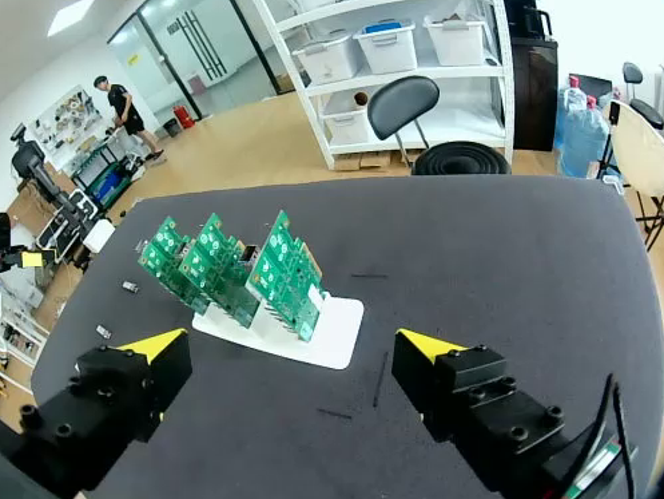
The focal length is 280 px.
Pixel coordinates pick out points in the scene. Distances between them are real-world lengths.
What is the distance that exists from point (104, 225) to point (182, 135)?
256.3 cm

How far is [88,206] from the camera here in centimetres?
199.0

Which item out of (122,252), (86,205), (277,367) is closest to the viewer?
(277,367)

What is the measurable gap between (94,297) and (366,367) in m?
0.622

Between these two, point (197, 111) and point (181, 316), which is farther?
point (197, 111)

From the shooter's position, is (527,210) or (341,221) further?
(341,221)

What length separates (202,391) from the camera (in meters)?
0.283

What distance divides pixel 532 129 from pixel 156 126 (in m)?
4.705

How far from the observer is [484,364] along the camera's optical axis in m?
0.068

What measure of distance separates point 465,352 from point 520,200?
1.091 ft

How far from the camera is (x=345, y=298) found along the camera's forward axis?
1.008 ft

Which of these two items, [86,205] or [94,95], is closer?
[86,205]

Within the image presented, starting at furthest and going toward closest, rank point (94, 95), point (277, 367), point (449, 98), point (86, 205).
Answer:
point (94, 95) → point (86, 205) → point (449, 98) → point (277, 367)

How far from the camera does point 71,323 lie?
0.445 meters

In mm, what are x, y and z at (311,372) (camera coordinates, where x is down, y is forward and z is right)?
(126, 270, -18)

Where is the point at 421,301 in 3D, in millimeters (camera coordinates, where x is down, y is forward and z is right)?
(55, 284, 95)

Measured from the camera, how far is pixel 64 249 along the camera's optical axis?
66.04 inches

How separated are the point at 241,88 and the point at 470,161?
3.464 metres

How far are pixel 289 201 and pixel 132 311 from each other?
353mm

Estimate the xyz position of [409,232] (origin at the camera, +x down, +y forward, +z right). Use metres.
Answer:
(-0.021, 0.347, 0.098)

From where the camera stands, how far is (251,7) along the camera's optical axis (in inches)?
87.31

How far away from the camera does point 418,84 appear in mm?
741

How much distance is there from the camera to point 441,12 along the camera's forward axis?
1.102 meters
